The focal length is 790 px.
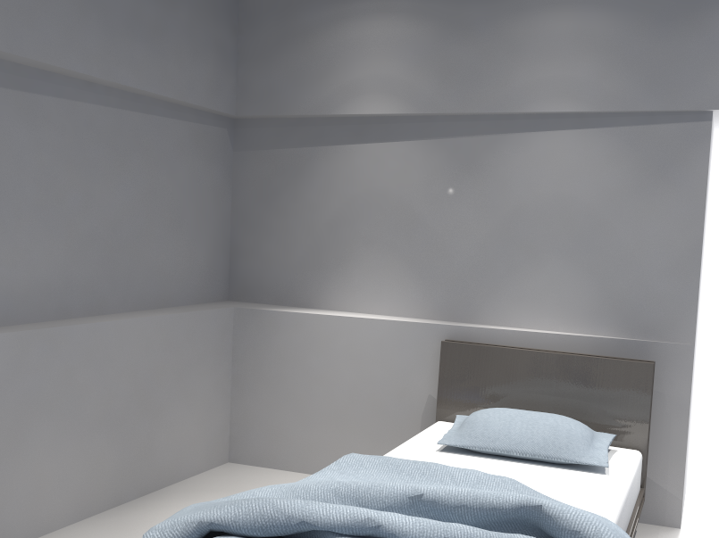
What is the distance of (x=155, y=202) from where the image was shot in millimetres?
4175

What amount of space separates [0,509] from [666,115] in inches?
135

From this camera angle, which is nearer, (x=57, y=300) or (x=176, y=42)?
(x=57, y=300)

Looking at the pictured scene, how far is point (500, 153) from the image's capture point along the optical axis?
411 centimetres

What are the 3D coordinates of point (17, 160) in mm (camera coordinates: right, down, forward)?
(-1437, -457, 3352)

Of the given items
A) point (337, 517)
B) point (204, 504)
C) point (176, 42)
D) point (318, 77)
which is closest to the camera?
point (337, 517)

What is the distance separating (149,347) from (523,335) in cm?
187

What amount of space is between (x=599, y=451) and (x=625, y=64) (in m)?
1.83

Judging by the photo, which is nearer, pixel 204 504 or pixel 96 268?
pixel 204 504

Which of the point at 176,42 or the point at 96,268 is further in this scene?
the point at 176,42

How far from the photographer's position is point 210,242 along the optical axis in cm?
464

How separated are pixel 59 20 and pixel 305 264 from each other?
1870 millimetres

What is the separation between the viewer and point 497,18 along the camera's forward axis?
4.03m

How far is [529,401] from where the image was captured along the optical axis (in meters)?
3.85

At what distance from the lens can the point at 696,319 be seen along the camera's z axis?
374 cm

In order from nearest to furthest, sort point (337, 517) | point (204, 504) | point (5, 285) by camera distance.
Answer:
1. point (337, 517)
2. point (204, 504)
3. point (5, 285)

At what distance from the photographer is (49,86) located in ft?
11.4

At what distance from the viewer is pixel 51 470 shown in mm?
3410

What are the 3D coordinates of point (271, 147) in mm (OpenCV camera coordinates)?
(-514, -714, 4680)

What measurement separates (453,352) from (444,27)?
1.69 meters

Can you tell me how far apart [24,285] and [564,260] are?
254 centimetres

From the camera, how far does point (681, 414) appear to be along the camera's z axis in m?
3.77

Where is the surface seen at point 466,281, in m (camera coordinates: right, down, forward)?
(0.57, 0.07, 4.21)
